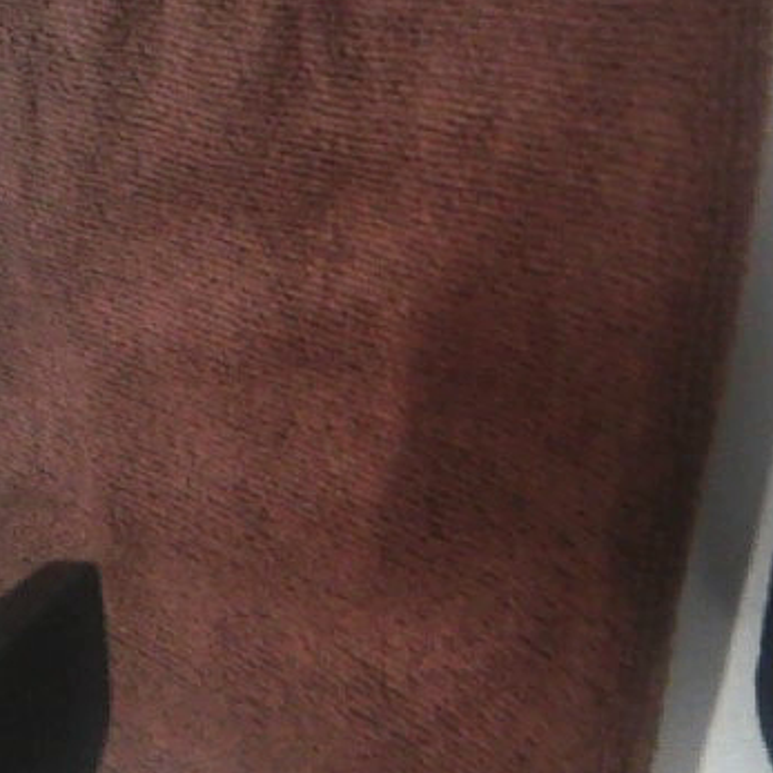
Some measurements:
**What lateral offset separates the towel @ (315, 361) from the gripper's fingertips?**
1.5 cm to the left

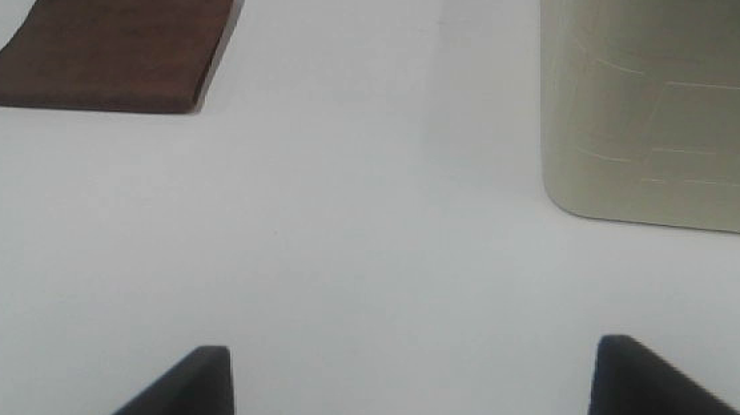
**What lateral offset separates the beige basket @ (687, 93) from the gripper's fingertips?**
15.2 cm to the right

